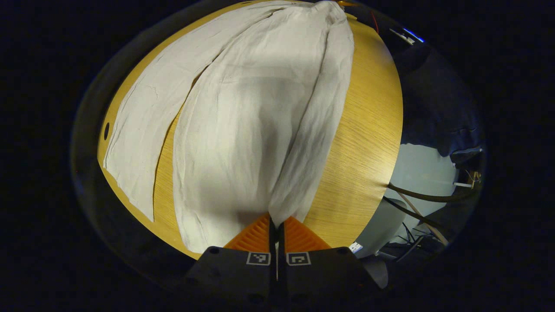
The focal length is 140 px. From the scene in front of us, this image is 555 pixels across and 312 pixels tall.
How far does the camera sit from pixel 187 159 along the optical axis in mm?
133

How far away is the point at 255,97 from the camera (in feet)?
0.414

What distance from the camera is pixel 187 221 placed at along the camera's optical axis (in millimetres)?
137

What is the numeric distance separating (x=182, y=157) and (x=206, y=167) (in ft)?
0.121

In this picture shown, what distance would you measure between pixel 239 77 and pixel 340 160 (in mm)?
149

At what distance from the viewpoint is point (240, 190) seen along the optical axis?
13.3 cm

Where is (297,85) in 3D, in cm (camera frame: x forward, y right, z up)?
(12.5, 2.1, 8.8)

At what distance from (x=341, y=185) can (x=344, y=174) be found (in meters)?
0.014

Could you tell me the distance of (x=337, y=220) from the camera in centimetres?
13.7

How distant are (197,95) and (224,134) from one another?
7.2 cm

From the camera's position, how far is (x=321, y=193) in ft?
0.443

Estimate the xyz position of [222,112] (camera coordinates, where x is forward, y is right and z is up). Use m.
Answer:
(0.128, -0.057, 0.054)

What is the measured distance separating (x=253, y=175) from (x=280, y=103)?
84 mm

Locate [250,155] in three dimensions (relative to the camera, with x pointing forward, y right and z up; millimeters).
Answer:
(131, -25, 4)

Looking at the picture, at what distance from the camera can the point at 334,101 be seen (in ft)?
0.400

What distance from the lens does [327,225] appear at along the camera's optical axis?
13.8 centimetres

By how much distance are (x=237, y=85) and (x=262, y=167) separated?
10.4cm

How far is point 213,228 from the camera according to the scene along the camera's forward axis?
0.135 metres
